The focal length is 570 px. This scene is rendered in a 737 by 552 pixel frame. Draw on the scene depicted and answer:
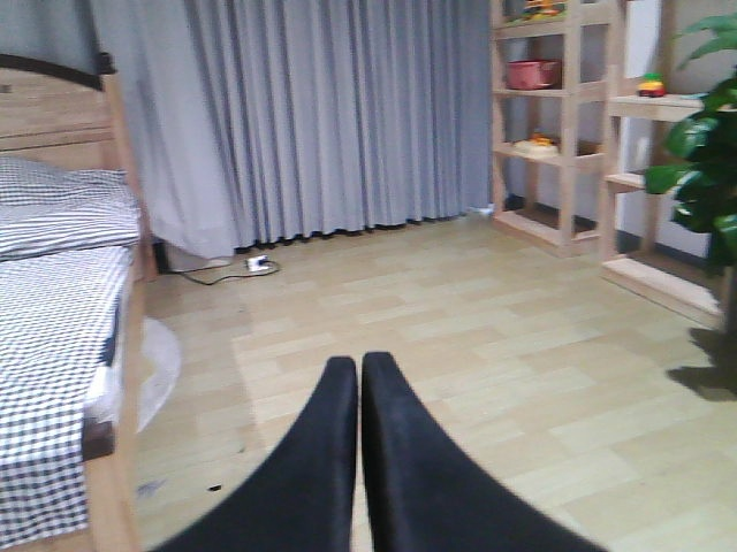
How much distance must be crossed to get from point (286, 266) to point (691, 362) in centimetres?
174.9

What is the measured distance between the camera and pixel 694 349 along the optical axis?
203.7 cm

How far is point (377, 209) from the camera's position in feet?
10.66

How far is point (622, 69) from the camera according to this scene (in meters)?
2.50

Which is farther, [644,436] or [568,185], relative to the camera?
[568,185]

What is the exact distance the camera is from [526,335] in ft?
6.60

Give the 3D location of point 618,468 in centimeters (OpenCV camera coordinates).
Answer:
(68.5, 56.8, 150.7)

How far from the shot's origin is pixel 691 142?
5.652 ft

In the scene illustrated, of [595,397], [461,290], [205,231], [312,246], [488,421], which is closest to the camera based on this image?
[488,421]

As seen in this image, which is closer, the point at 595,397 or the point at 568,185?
the point at 595,397

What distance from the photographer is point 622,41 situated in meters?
2.47

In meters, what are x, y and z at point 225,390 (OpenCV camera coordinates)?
(-0.414, 0.435, 1.795)

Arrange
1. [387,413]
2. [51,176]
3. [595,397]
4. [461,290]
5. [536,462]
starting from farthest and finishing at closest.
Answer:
[461,290], [51,176], [595,397], [536,462], [387,413]

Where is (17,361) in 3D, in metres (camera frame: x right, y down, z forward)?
(-0.651, 0.210, 1.101)

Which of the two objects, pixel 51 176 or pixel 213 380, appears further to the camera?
pixel 51 176

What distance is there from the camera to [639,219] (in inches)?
111.26

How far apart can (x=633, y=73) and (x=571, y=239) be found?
84.7 cm

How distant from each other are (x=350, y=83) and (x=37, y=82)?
1462mm

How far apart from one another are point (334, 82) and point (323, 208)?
67.2 cm

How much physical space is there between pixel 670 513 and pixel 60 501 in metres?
1.30

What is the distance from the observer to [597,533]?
1316mm

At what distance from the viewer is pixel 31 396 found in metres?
0.94

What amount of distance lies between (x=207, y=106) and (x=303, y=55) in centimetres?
57.0
